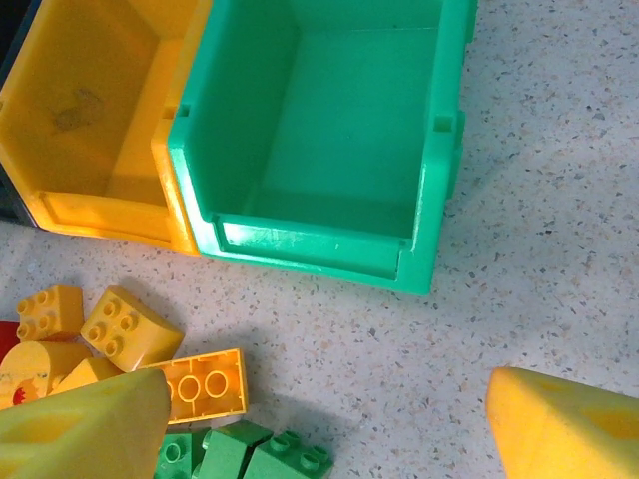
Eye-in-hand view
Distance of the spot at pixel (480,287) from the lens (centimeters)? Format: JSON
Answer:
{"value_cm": 19.8}
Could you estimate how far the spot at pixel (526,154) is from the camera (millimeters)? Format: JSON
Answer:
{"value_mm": 209}
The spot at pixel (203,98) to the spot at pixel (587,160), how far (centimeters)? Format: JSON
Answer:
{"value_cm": 19.4}
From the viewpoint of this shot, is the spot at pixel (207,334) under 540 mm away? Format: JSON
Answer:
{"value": true}
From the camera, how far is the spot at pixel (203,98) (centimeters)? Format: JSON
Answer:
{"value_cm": 17.7}
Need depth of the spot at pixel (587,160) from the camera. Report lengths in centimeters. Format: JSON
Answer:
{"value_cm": 20.0}
